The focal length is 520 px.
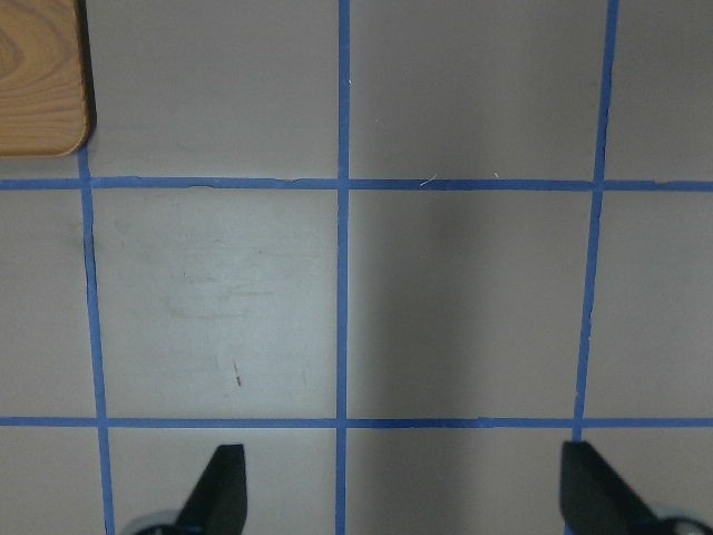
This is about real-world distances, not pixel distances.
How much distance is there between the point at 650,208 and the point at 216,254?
0.415 m

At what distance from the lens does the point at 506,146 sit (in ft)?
1.572

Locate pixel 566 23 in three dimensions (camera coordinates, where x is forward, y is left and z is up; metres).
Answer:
(0.463, -0.185, 0.218)

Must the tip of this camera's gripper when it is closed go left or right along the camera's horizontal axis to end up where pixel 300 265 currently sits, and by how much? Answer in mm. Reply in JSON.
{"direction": "left", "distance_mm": 71}

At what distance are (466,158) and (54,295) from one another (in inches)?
16.35

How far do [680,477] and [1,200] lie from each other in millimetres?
729

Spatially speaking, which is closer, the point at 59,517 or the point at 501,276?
the point at 501,276

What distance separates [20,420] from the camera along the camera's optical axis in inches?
20.33

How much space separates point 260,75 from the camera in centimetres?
46.7

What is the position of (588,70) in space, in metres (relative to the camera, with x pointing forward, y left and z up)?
(0.469, -0.207, 0.179)

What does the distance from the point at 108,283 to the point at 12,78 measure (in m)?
0.202

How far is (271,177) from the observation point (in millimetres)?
481

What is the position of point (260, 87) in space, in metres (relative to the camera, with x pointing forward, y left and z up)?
(0.468, 0.092, 0.163)

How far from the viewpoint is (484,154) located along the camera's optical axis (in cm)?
48.0

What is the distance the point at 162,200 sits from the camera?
483 millimetres

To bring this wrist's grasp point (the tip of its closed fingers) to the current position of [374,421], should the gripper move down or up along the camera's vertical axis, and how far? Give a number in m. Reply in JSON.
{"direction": "down", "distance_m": 0.098}

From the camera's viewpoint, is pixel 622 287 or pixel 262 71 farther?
pixel 622 287

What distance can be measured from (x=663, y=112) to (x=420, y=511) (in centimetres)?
45.8

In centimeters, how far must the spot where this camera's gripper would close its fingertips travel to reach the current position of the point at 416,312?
34.6

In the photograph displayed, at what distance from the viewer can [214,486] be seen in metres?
0.121

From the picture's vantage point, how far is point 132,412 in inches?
20.33

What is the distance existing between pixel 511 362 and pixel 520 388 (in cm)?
2.9

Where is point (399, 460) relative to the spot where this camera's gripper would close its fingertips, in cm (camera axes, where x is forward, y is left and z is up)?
(36.7, -2.7, -14.1)

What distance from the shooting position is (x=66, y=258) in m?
0.491

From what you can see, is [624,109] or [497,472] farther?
[497,472]
